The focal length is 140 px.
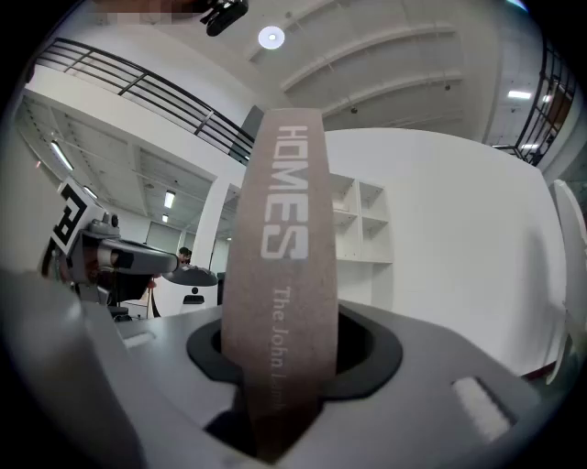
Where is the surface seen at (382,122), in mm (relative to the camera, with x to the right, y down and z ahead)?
(2501, -3131, 2937)

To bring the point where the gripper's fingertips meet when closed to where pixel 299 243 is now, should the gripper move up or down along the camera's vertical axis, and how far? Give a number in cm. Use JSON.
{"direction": "up", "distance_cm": 4.8}

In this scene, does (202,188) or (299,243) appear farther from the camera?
(202,188)

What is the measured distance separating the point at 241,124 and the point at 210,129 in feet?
2.676

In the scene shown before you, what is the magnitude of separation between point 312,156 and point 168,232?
7.067m

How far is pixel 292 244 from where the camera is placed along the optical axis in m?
0.062

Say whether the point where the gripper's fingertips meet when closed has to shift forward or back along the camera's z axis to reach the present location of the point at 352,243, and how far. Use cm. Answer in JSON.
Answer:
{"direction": "forward", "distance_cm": 85.4}

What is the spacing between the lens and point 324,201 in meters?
0.070

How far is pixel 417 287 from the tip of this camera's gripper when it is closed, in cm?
109.5

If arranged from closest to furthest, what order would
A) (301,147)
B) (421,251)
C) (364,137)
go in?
1. (301,147)
2. (421,251)
3. (364,137)

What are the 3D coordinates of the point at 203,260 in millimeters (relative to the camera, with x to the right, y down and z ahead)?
(-1245, 389, 1661)

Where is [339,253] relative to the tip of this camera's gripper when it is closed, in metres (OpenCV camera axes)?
(0.371, 0.121, 0.984)

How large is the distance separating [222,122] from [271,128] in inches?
125.19

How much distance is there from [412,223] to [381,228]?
0.818ft

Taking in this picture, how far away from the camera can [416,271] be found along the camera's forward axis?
0.761 meters

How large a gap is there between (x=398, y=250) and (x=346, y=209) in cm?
50.2

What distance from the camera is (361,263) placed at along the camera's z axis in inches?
45.09

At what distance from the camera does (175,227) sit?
4.918 m

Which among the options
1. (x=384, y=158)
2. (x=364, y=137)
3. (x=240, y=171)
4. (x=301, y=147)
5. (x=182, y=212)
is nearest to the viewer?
(x=301, y=147)

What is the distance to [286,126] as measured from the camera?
93 mm

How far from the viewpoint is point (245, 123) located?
2.589 metres

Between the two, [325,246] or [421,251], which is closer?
[325,246]

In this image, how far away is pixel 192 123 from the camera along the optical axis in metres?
1.624

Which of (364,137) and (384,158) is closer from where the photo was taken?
(384,158)

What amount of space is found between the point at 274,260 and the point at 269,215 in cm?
2.2

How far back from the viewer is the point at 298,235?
63mm

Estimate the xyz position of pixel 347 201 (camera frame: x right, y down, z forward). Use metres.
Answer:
(0.439, -0.253, 1.115)
